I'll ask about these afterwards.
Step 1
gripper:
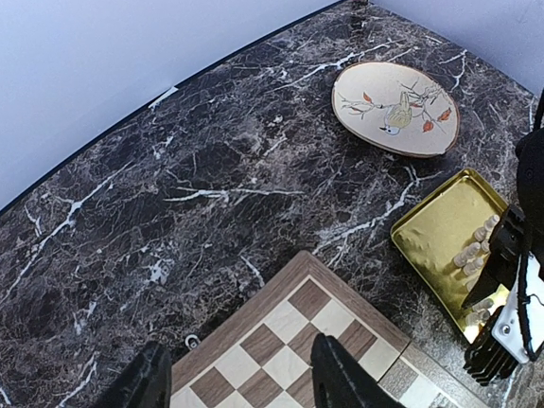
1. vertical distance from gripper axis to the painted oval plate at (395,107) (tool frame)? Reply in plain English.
In the gripper frame, the vertical correction needed to align with the painted oval plate at (395,107) is 1.3 centimeters up.
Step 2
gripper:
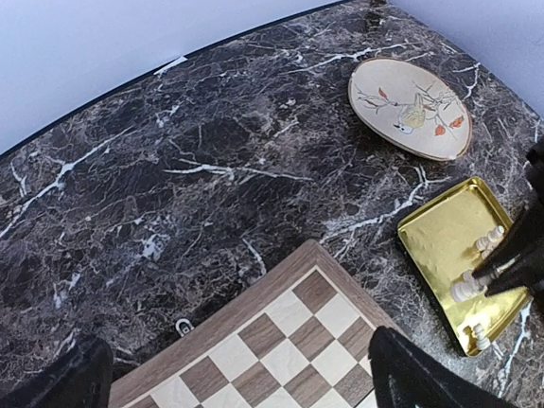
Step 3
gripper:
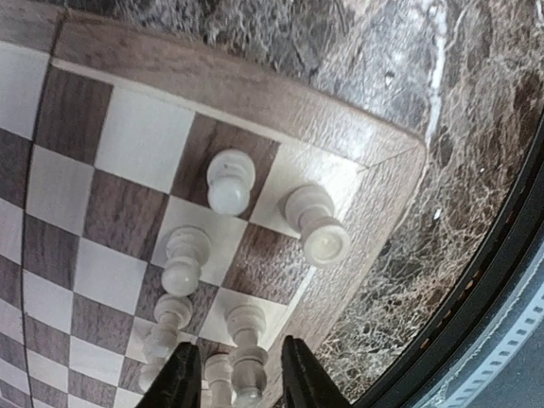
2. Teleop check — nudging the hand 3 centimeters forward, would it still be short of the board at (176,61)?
yes
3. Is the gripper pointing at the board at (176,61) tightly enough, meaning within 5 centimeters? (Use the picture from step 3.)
no
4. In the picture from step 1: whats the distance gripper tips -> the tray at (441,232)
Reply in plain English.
The gap from the gripper tips to the tray at (441,232) is around 33.4 centimeters.
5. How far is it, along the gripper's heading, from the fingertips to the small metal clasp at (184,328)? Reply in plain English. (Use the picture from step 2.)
Counting only the direction the gripper points, the small metal clasp at (184,328) is ahead of the jaw tips by 13.7 centimeters.
